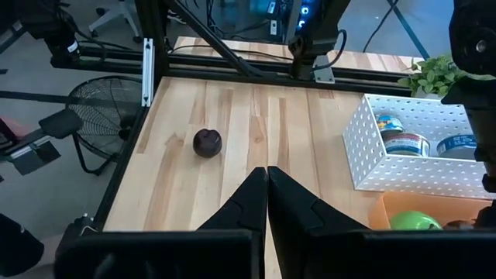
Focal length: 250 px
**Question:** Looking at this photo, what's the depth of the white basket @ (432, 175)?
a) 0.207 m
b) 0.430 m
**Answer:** b

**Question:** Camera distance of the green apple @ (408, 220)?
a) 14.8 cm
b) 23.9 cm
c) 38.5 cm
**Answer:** c

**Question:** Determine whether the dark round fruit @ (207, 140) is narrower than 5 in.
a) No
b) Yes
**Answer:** b

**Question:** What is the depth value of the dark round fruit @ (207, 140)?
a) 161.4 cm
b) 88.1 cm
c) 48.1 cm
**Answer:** c

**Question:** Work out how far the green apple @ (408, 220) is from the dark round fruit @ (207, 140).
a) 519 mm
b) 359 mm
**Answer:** b

